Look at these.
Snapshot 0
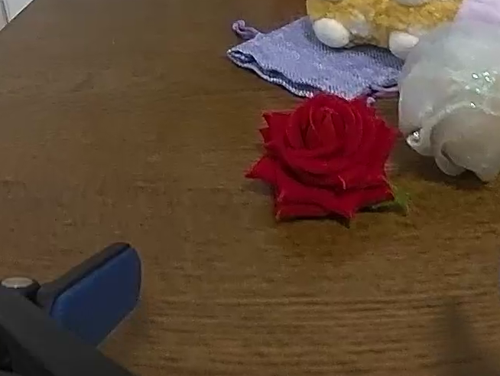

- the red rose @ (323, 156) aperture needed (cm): 5.4
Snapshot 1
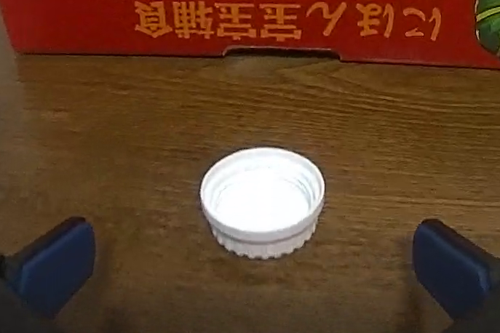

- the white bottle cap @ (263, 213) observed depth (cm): 17.0
